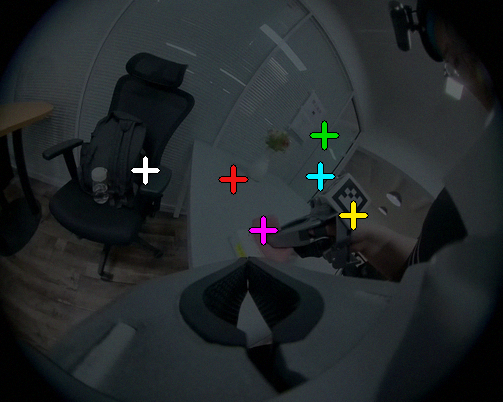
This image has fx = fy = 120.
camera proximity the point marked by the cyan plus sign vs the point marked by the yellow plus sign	The point marked by the yellow plus sign.
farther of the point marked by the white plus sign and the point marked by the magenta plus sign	The point marked by the white plus sign.
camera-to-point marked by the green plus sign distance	129.9 centimetres.
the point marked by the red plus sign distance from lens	51.8 centimetres.
